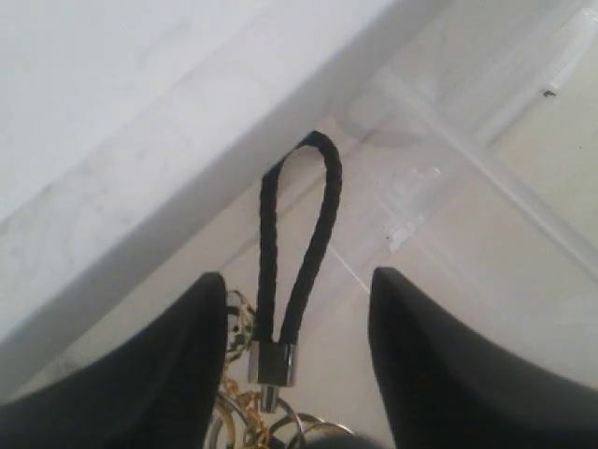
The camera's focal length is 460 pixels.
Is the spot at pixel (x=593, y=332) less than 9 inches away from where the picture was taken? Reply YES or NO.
NO.
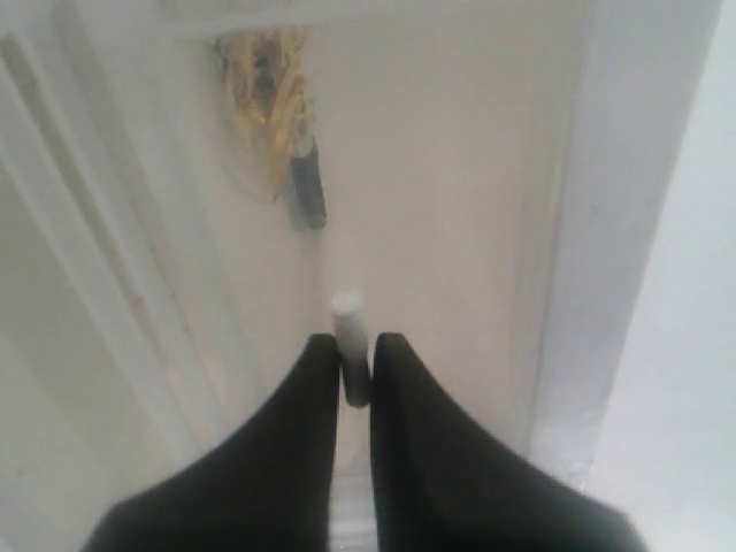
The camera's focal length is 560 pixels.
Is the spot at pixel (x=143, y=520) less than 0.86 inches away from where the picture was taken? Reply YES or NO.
NO.
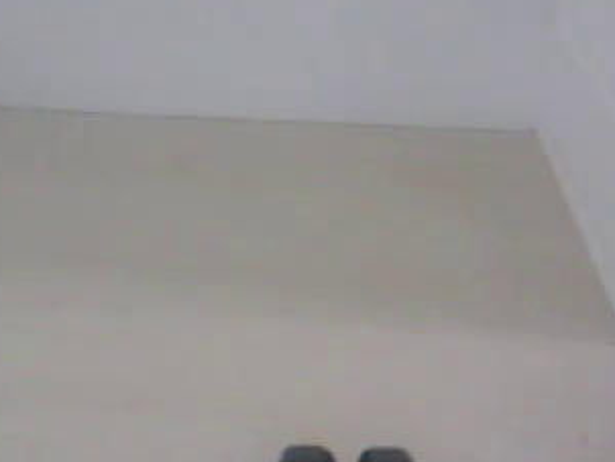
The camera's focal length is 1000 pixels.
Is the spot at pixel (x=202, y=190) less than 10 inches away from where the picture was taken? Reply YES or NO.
NO.
